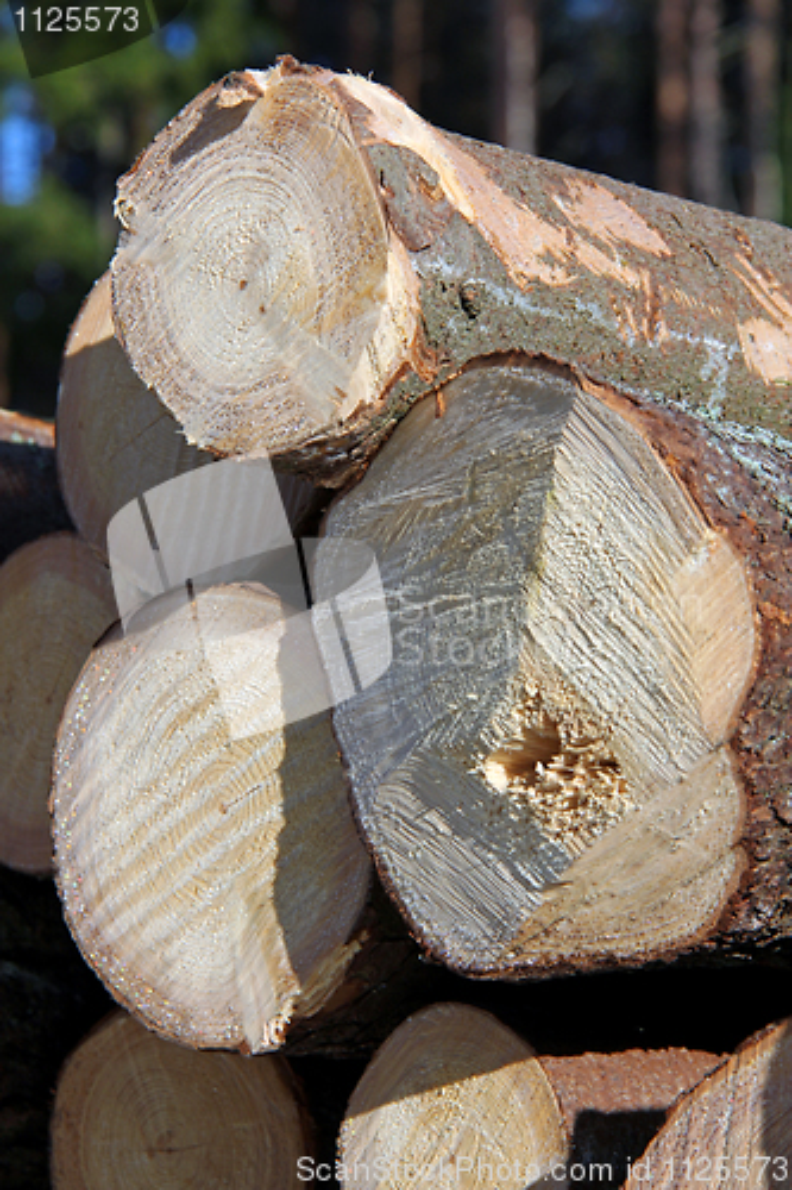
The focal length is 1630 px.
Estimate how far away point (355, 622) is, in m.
0.877
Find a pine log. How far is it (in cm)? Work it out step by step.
Position in the image: (205, 827)
Opposite edges: (172, 593), (239, 1046)
Size in the image = √((239 - 172)² + (1046 - 593)²) = 458 px
Physical size ≈ 26.2 cm
Distance from the camera = focal length × physical size / size in the image = 1630 × 26.2 / 458 = 93.2 cm
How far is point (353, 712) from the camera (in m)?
0.879
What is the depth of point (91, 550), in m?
1.086
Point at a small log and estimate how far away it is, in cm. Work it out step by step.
Position in the image: (555, 686)
Opposite edges: (512, 362), (598, 962)
Size in the image = √((598 - 512)² + (962 - 362)²) = 606 px
Physical size ≈ 30.2 cm
Distance from the camera = focal length × physical size / size in the image = 1630 × 30.2 / 606 = 81.2 cm
